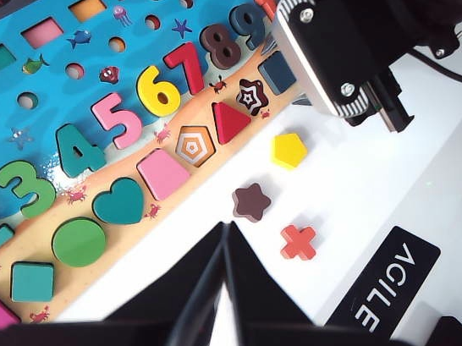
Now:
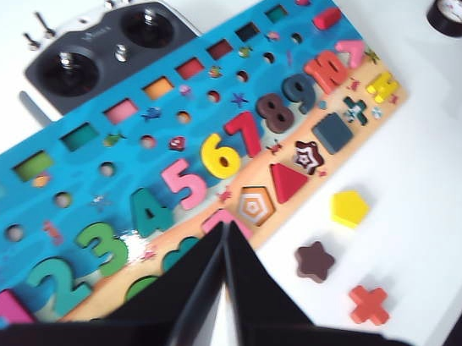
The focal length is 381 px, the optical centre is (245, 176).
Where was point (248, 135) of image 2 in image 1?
[190, 70]
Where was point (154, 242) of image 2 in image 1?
[83, 182]
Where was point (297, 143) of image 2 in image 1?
[242, 81]
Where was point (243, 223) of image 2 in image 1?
[180, 164]
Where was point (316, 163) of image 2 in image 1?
[259, 104]
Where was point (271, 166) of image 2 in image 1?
[213, 104]
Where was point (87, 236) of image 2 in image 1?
[6, 175]
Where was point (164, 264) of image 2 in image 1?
[96, 204]
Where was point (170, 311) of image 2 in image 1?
on the gripper
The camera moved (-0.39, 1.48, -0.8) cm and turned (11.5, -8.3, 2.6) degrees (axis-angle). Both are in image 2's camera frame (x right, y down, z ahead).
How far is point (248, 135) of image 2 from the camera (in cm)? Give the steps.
Match in image 1: (190, 70)
Lens distortion: small
Corrected for the turn = (190, 70) rotated by (-11.5, 8.3, -2.6) degrees = (244, 151)
Shift in y = 151 - 135 = 16 px
Pixels from centre = 151 - 176 = -25 px
Depth = (focal length * move down - pixels from centre * move ahead) / shift = (381 * 1.48 - (-25) * (-0.8)) / 16 = (563.88 - 20) / 16 = 543.88 / 16 = 34.0 cm
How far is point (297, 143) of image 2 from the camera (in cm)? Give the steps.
Match in image 1: (242, 81)
Lens distortion: small
Corrected for the turn = (242, 81) rotated by (-11.5, 8.3, -2.6) degrees = (294, 158)
Shift in y = 158 - 143 = 15 px
Pixels from centre = 158 - 176 = -18 px
Depth = (focal length * move down - pixels from centre * move ahead) / shift = (381 * 1.48 - (-18) * (-0.8)) / 15 = (563.88 - 14.4) / 15 = 549.48 / 15 = 36.6 cm
